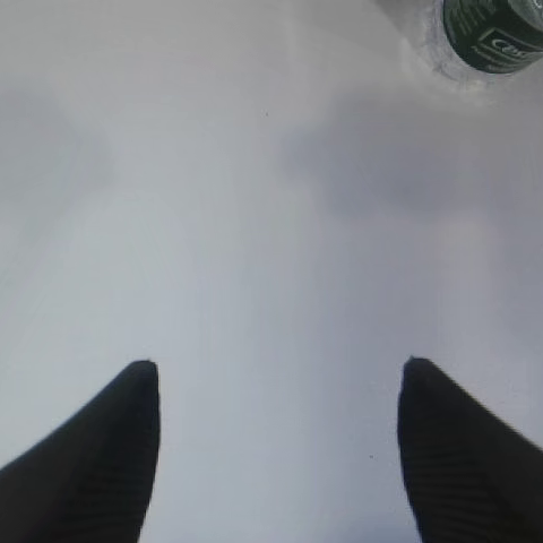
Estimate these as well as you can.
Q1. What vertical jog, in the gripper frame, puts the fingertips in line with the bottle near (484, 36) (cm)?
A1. In the gripper's frame, the vertical correction needed to align with the bottle near (484, 36) is 7 cm up.

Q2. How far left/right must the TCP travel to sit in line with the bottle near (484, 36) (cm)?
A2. 10 cm to the right to line up with the bottle near (484, 36).

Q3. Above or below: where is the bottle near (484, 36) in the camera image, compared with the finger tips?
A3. The bottle near (484, 36) appears above the finger tips in the camera image.

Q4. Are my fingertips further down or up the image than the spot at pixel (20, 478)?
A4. The fingertips are further up in the image.

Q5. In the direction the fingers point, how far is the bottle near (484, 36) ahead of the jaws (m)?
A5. The bottle near (484, 36): 0.18 m.

